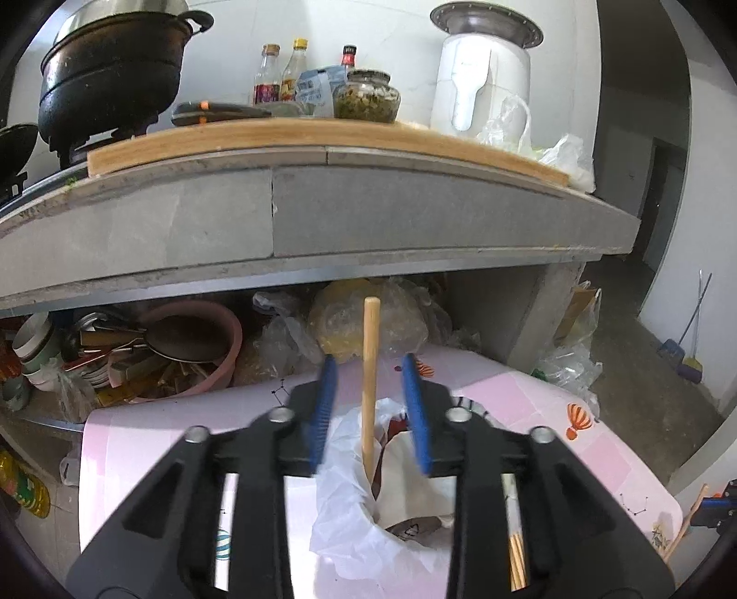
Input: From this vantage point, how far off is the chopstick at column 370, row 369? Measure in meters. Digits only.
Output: 0.126
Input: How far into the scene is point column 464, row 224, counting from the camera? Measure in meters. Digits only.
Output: 0.206
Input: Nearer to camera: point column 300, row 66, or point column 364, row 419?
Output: point column 364, row 419
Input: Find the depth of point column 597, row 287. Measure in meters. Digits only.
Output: 2.057
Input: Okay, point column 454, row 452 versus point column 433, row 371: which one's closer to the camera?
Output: point column 454, row 452
